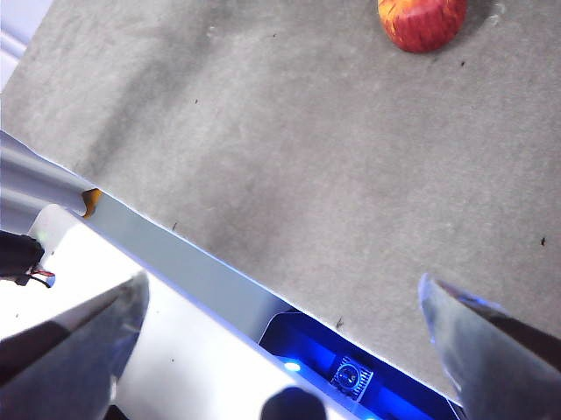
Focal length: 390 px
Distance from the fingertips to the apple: 276 mm.
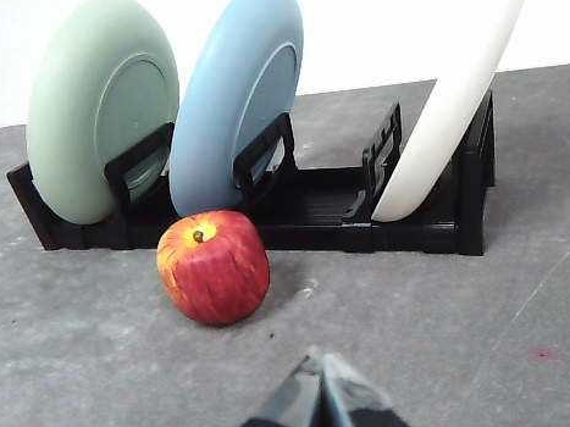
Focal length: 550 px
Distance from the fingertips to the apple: 211 mm.
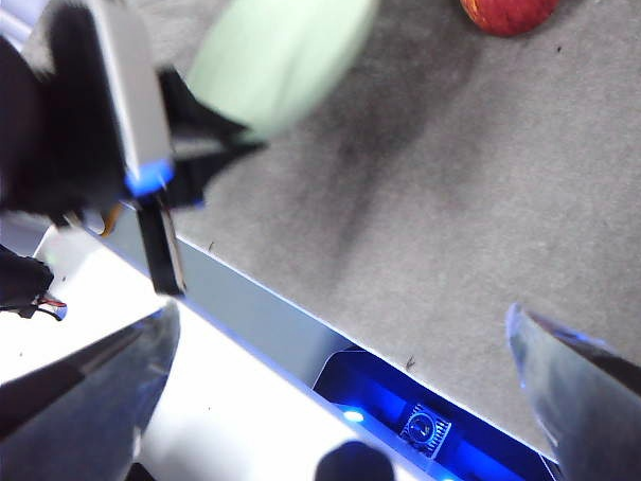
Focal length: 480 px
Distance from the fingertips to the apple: 277 mm.
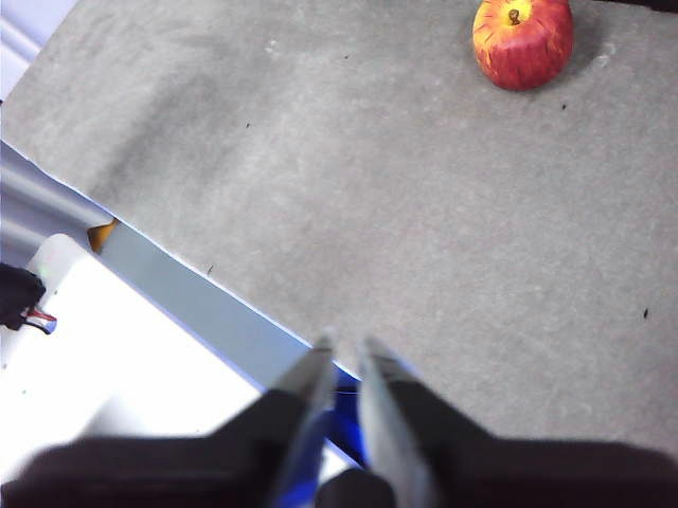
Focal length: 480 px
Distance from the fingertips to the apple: 290 mm.
